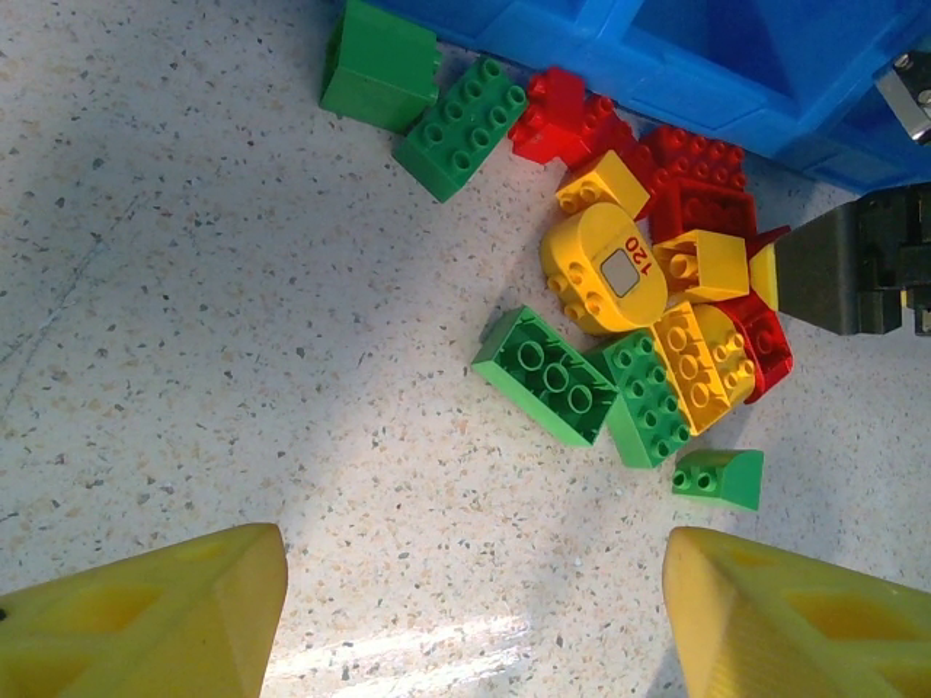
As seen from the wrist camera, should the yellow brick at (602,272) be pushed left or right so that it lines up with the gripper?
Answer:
left
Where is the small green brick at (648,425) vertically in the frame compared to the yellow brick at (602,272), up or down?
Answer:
down
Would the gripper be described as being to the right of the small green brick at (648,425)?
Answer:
no
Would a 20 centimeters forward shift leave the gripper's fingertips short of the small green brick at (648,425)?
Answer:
no
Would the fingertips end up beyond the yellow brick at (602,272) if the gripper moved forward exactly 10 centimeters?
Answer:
no
